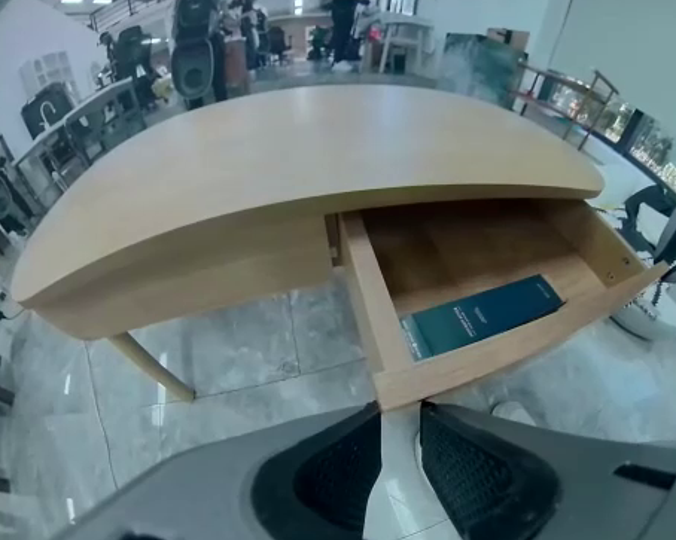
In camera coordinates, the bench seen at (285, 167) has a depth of 172 millimetres.
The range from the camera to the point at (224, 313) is 617 millimetres.
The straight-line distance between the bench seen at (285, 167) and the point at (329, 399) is 454 millimetres.
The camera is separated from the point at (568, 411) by 319 millimetres.
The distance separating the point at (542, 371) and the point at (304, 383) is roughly 618 millimetres.
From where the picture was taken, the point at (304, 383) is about 481 millimetres away.
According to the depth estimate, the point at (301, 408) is 445 millimetres from the camera.
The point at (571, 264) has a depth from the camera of 201 millimetres.
